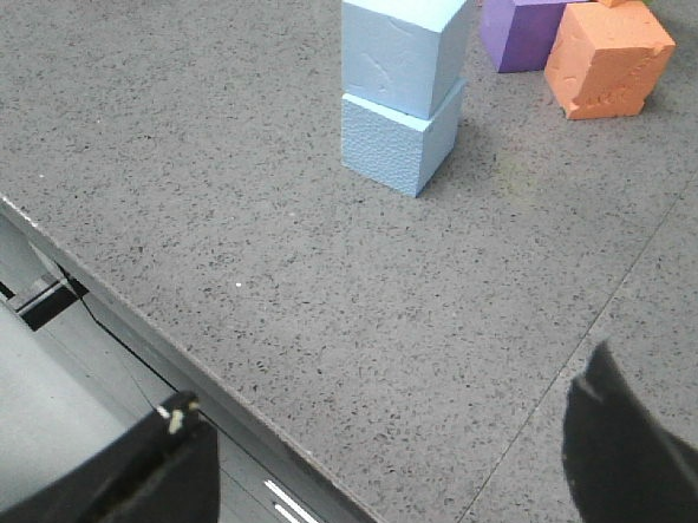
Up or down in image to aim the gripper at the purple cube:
Up
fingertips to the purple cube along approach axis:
39.2 cm
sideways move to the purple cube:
10.5 cm to the right
